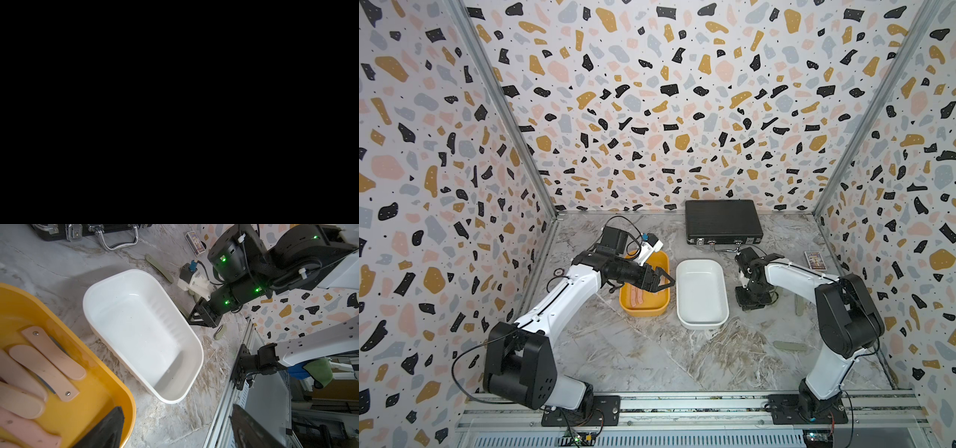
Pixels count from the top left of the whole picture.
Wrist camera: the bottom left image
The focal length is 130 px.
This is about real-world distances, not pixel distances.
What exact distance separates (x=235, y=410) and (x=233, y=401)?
0.414m

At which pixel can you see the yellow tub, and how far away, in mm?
[124,399], 197 mm

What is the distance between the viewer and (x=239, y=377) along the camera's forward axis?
1.549ft

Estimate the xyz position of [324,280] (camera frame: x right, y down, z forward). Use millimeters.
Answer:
(217, -83, 187)

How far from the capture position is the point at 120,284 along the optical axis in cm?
24.0

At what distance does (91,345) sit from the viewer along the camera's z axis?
0.749 feet

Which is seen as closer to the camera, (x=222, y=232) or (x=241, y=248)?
(x=241, y=248)

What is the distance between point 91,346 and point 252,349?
26.56 inches

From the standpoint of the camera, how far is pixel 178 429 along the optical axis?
0.292 m

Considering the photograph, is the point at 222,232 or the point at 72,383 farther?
the point at 222,232

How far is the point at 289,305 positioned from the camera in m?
0.588

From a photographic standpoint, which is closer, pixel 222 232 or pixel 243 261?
pixel 243 261

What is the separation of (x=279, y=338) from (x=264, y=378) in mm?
228

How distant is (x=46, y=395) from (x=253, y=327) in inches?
32.68

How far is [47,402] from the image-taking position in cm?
17.8

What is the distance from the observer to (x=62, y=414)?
184mm

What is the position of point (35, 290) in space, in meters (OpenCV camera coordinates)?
(-0.227, -0.076, 0.201)

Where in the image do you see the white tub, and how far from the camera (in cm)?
(198, 344), 30.8 cm

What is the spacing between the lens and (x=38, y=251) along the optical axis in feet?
0.706
